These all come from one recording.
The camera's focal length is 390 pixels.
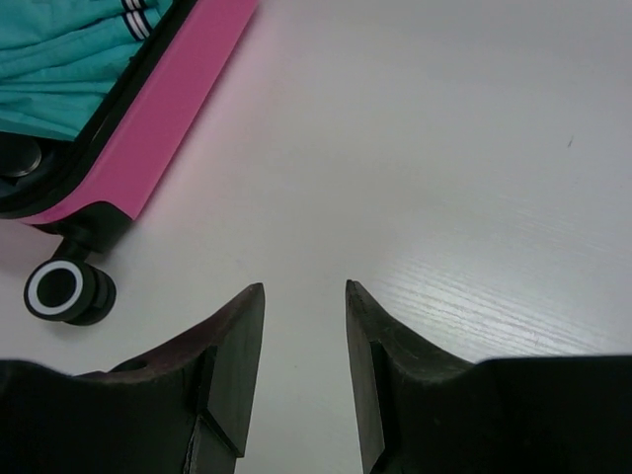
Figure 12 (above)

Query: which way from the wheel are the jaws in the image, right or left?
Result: right
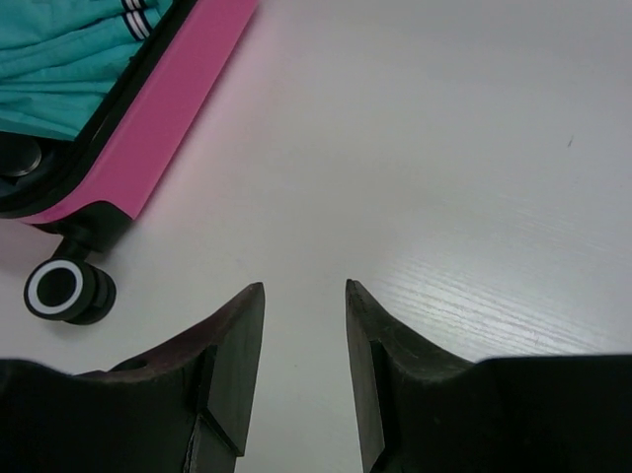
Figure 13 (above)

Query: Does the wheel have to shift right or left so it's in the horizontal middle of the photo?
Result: right
